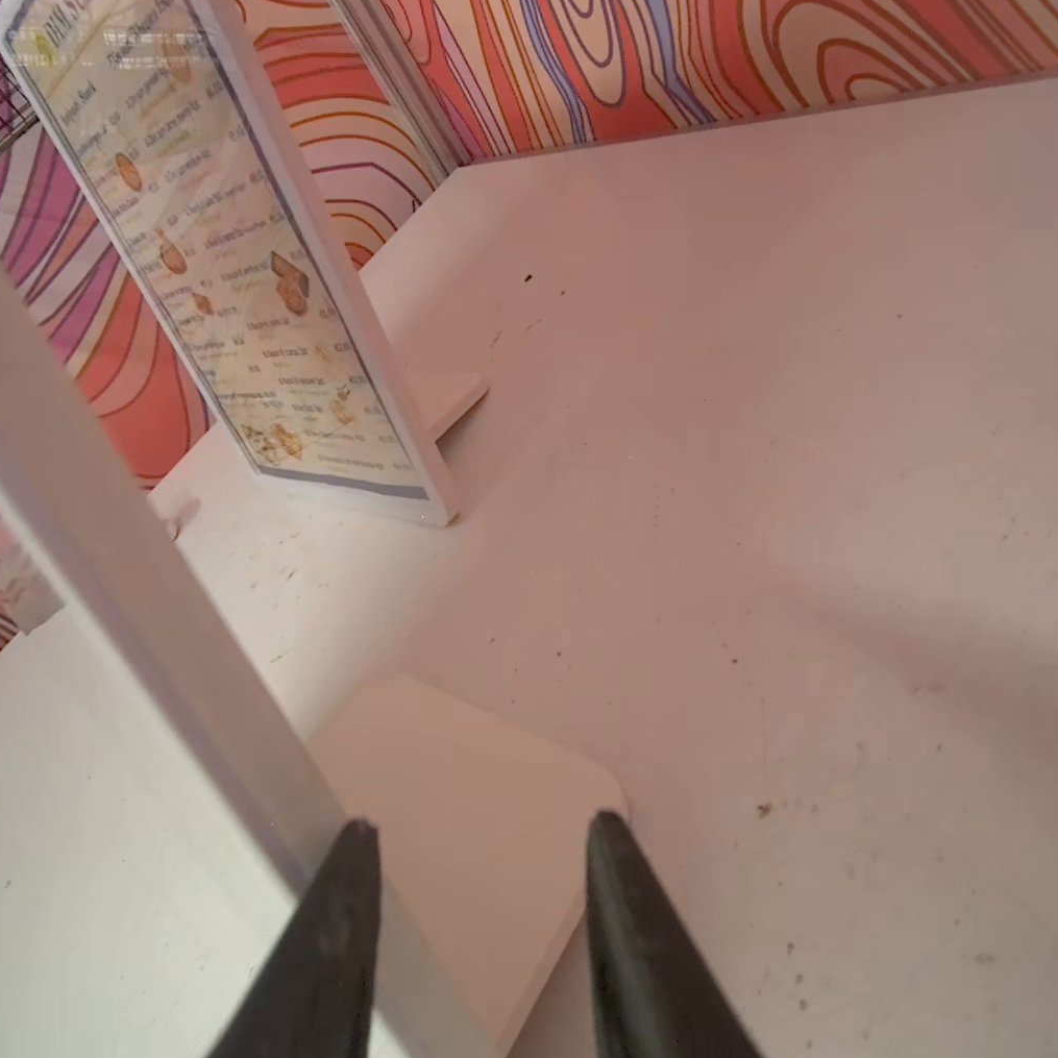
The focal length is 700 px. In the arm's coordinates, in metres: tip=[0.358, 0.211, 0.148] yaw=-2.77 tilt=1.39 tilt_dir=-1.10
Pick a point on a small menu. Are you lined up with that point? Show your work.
Small menu: at (106, 44)
Going straight down, the gripper lands: below the picture
Gap right in the picture ≈ -0.143 m
Gap up in the picture ≈ 0.332 m
Picture right, in the arm's axes = (cos(yaw), sin(yaw)) = (cos(-2.77), sin(-2.77)) = (-0.932, -0.363)
Picture up, in the arm's axes = (-sin(yaw), cos(yaw)) = (0.363, -0.932)
Move = gap right · picture right + gap up · picture up = -0.143 · (-0.932, -0.363) + 0.332 · (0.363, -0.932) = (0.254, -0.258) m
Goal = tip + move = (0.358, 0.211) + (0.254, -0.258) = (0.612, -0.047) m
Length of the move = √(0.254² + (-0.258)²) = 0.362 m
Lined up (within 0.02 m)? 0.362 ≥ 0.02, so no
